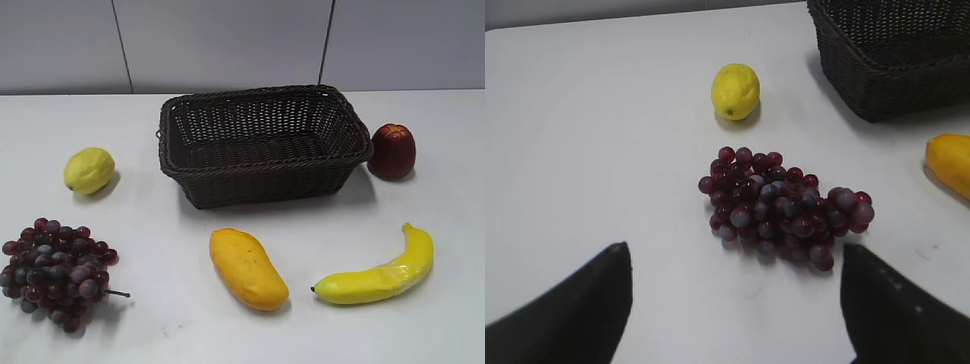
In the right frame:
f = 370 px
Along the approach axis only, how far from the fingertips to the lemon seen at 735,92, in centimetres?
35.2cm
